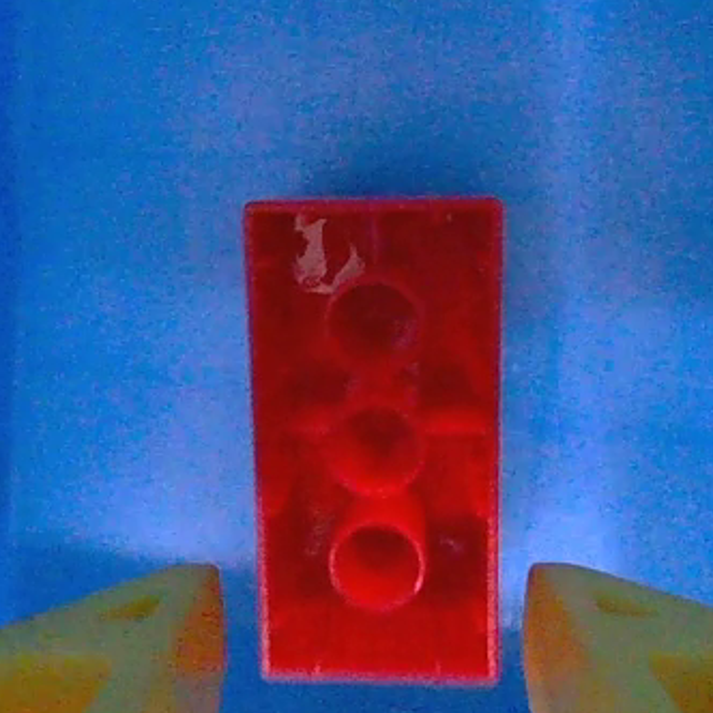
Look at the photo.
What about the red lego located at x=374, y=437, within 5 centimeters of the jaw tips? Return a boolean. true
